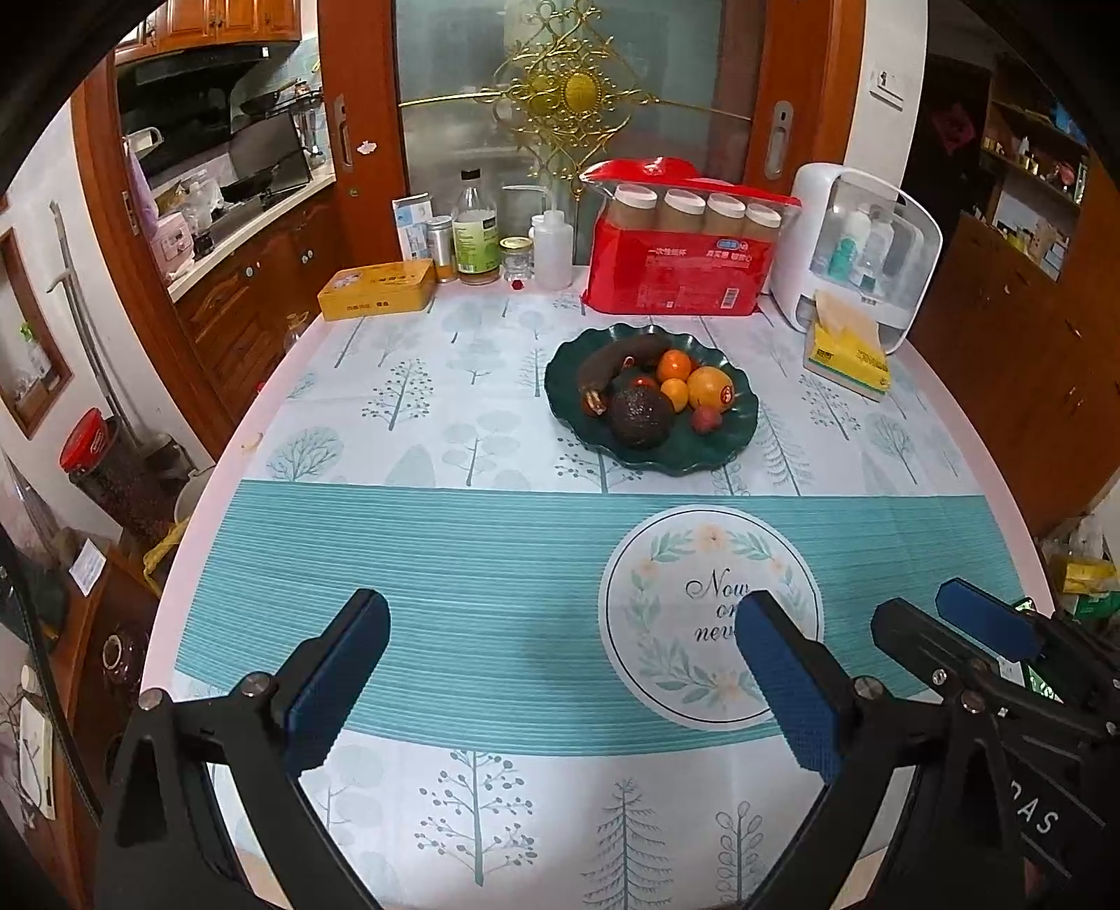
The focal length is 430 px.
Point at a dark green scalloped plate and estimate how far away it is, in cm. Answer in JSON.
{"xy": [686, 453], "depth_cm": 42.7}
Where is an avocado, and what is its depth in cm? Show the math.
Location: (639, 415)
Edges: (607, 417), (674, 417)
Span in pixels = 674 − 607 = 67 px
Actual span ≈ 6.5 cm
Distance from the camera = focal length × actual span / span in pixels = 430 × 6.5 / 67 = 41.7 cm
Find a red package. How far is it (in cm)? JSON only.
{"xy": [643, 273], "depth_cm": 53.7}
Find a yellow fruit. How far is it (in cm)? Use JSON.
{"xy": [709, 386], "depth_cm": 43.3}
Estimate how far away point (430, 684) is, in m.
0.284
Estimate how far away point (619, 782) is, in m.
0.241
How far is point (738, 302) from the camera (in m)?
0.596
